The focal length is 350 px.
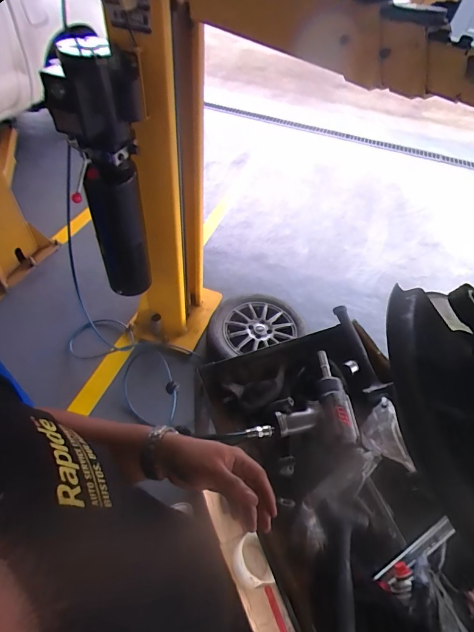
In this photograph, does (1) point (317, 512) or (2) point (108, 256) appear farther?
(2) point (108, 256)

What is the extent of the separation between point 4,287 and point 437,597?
231.4 centimetres

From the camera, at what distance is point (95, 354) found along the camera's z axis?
1756mm

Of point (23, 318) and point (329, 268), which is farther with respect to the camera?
point (329, 268)

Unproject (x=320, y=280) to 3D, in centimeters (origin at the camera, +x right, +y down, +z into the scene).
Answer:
(56.0, -23.4, 232.2)

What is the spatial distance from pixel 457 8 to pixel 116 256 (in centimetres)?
175.3

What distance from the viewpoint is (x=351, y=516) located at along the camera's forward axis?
2.082 ft

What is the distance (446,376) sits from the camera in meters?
0.206

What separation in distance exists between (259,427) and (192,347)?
1189mm

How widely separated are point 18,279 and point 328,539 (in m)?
2.192

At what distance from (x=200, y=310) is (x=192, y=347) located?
0.798 ft

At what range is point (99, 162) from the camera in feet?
3.495

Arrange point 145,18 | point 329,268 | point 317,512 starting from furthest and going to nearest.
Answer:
point 329,268
point 145,18
point 317,512

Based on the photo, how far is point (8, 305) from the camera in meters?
2.005

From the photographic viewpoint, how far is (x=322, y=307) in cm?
213.3

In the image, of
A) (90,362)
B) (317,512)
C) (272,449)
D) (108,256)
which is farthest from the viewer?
(90,362)

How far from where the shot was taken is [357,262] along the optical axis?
7.821 ft

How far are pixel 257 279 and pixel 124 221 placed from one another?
1.137 metres

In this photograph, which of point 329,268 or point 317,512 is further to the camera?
point 329,268

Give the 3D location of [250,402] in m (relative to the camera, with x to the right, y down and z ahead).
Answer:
(0.030, 0.201, 0.805)

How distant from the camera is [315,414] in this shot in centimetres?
77.2

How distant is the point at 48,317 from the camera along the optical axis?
197.3 cm

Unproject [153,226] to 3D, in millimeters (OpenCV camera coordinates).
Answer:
(-392, -417, 1624)
